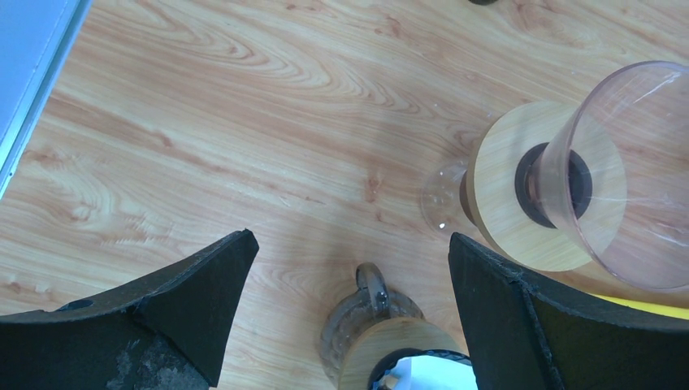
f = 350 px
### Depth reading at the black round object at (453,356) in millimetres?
193 mm

